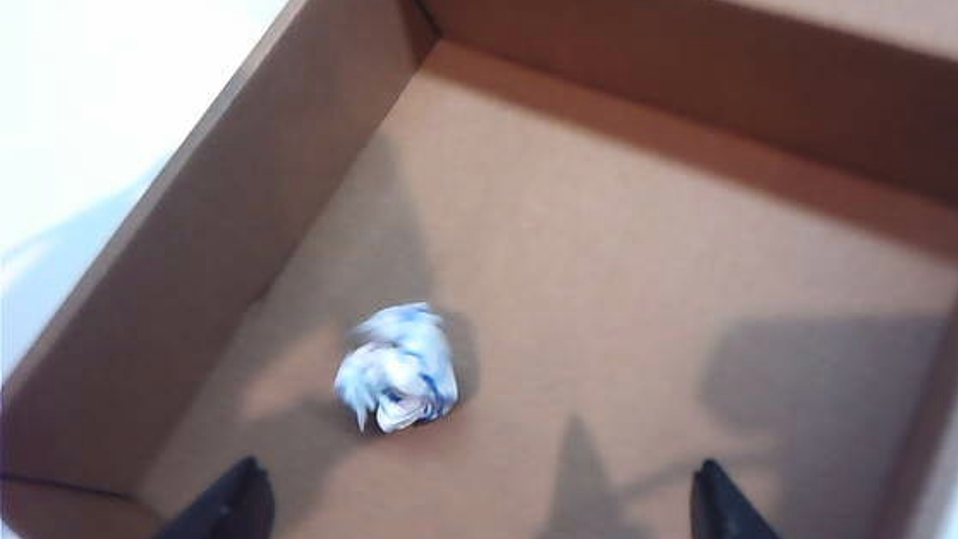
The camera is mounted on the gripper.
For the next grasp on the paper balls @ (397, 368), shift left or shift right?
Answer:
That's left.
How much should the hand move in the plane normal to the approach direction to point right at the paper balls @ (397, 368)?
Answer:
The gripper should go 0.038 m to the left and 0.076 m down.
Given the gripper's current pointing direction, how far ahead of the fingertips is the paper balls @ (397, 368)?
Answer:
About 0.097 m.
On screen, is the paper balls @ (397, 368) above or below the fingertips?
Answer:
The paper balls @ (397, 368) appears above the fingertips in the 2D image.
